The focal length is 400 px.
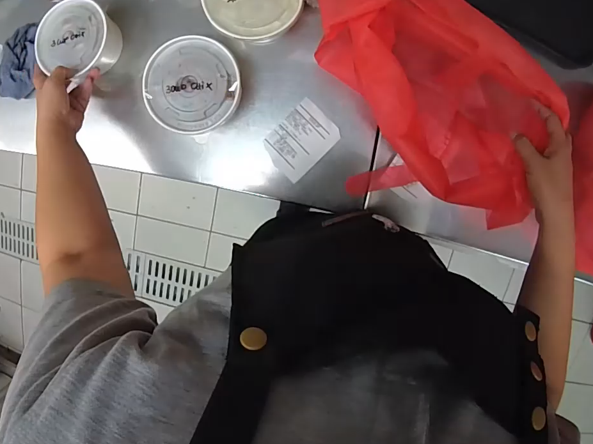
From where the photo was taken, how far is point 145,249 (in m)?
1.47

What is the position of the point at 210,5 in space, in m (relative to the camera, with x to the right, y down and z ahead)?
(-0.098, -0.294, 0.468)

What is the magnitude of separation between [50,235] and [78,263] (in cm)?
5.1

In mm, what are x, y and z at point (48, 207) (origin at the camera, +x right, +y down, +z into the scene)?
(-270, -18, 372)

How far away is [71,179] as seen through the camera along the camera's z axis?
0.41m

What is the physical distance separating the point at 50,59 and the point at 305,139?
16.25 inches

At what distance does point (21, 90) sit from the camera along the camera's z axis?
1.781 ft

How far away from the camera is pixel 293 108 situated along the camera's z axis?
1.867 ft

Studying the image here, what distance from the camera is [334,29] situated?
0.44 metres

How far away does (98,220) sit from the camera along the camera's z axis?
40.5 cm

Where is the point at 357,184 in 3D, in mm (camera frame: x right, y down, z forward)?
(95, -56, 592)

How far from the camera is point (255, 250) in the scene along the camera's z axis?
286 mm

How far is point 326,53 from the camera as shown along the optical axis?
48.0 cm

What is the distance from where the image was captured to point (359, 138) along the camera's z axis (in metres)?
0.58
